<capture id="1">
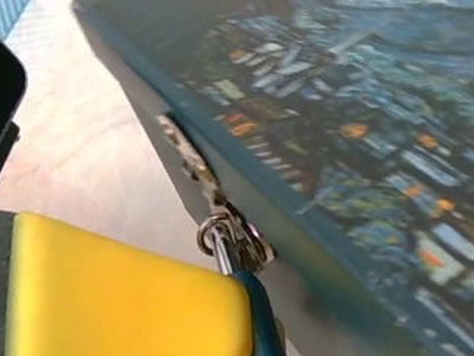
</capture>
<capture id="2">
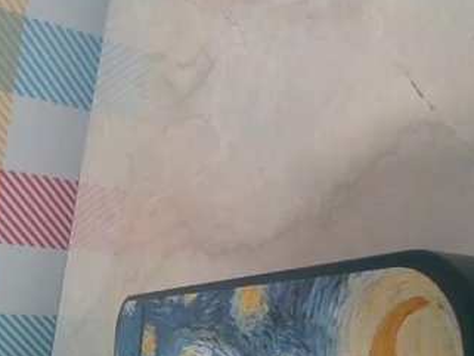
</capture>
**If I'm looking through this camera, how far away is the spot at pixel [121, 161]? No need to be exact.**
21 inches

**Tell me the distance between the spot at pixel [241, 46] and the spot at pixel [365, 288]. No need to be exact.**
10 inches

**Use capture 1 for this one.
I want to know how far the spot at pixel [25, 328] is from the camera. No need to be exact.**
3 inches

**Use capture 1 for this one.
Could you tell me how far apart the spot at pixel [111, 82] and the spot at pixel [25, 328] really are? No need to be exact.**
15 inches

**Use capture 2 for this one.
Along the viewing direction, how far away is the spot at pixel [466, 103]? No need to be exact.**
7 inches

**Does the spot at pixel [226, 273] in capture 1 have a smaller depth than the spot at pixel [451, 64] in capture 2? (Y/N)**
Y

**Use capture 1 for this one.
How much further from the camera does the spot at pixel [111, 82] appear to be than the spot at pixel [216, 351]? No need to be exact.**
13 inches

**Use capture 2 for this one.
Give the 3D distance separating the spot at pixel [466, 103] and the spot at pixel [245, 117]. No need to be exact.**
6 inches

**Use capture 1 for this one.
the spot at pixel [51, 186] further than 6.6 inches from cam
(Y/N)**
Y

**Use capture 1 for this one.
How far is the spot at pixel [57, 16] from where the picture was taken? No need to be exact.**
23 inches

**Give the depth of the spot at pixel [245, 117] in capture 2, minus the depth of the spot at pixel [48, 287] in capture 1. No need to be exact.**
10 inches

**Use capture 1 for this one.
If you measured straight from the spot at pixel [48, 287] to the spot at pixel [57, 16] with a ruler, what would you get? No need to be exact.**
22 inches

